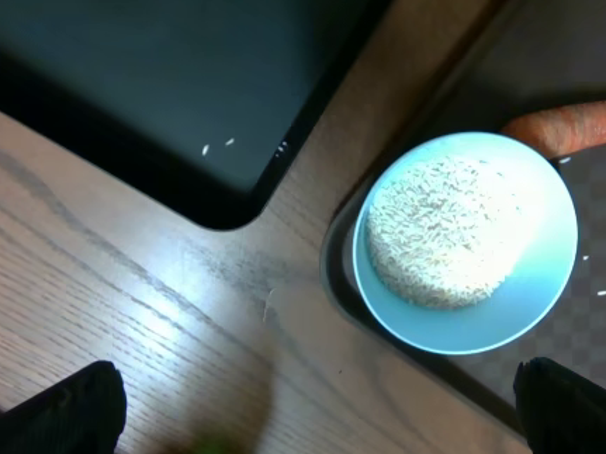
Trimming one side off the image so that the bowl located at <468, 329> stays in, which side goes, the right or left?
left
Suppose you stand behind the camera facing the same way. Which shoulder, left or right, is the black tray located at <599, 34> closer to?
right
